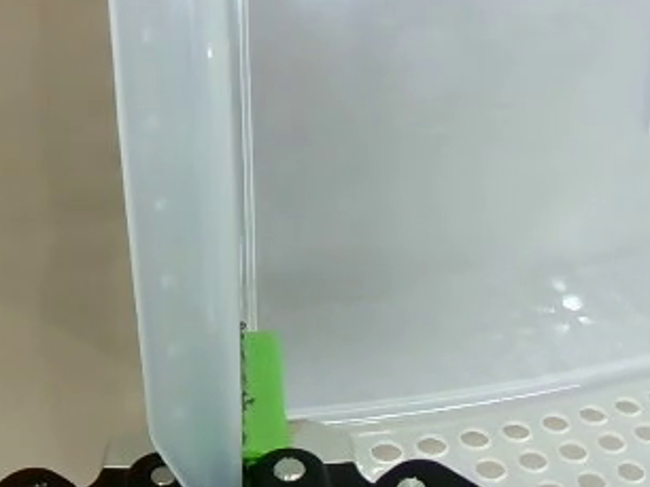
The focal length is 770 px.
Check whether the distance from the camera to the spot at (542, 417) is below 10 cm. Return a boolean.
False

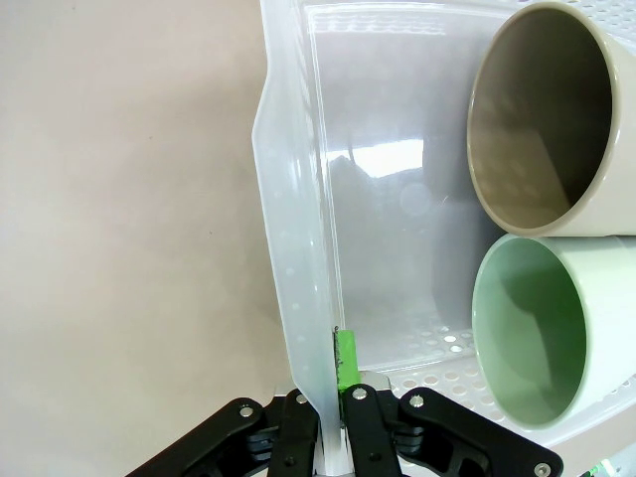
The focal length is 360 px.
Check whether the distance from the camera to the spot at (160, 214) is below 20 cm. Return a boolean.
True

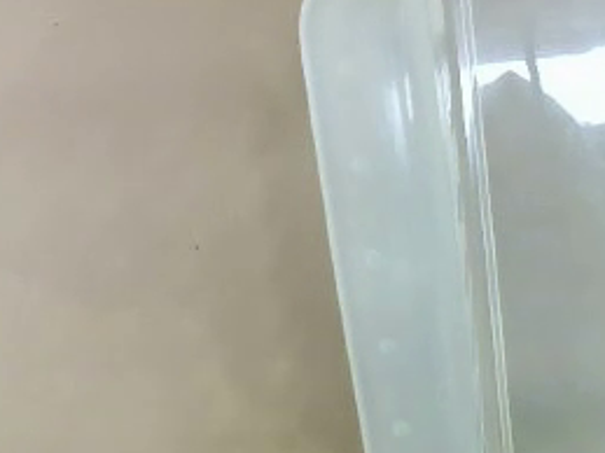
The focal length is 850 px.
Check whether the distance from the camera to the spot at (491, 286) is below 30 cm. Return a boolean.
True

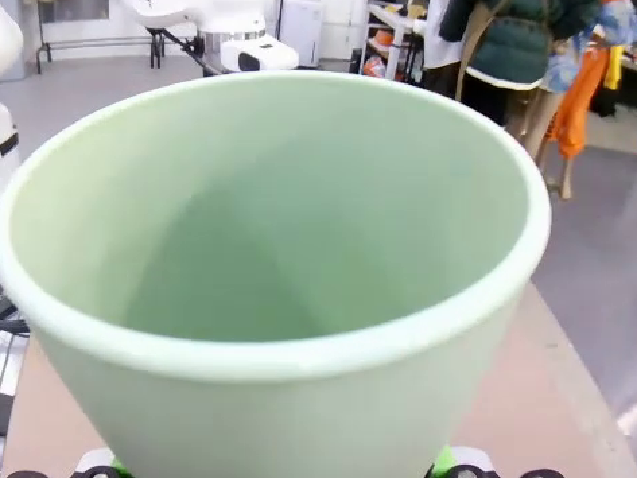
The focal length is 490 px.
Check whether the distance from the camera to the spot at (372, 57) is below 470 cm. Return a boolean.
True

